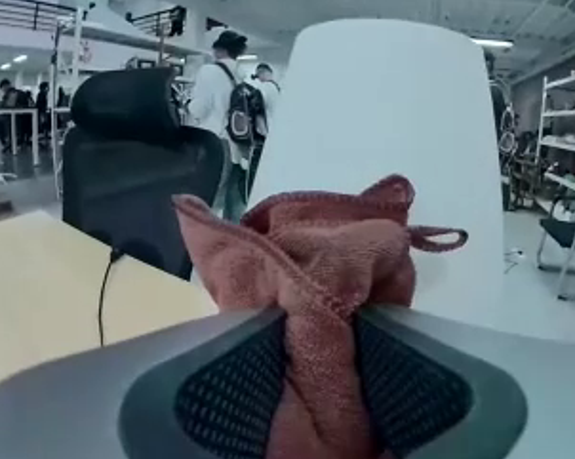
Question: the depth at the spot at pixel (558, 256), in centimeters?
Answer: About 200.1 cm.

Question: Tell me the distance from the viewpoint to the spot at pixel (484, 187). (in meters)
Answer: I'd say 0.138 m.

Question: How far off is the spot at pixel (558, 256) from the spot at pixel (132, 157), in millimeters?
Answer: 3146 mm or so.

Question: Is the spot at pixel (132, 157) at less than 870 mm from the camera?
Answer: yes

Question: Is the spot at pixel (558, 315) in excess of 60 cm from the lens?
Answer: yes

